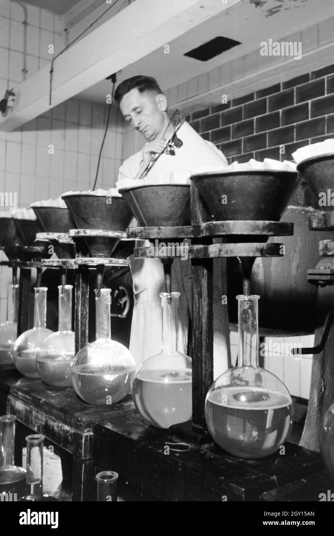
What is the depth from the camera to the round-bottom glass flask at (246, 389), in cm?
88.5
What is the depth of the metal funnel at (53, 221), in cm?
155.2
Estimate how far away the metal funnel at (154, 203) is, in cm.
105.8
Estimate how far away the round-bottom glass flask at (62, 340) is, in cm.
148.5
